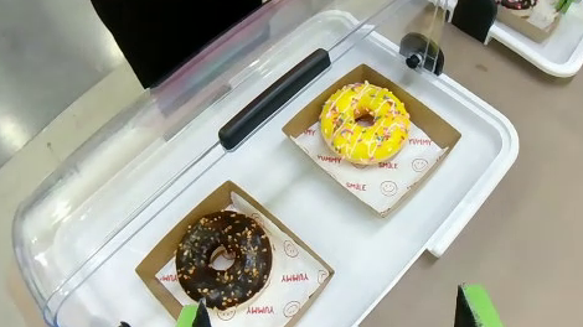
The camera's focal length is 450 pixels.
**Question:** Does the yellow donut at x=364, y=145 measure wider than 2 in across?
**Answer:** yes

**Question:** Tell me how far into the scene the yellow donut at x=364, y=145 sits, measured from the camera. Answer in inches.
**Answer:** 17.7 in

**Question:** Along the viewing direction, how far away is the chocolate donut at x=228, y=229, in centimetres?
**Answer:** 40.9 cm

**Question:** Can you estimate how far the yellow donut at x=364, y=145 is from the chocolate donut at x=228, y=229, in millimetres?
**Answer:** 157 mm

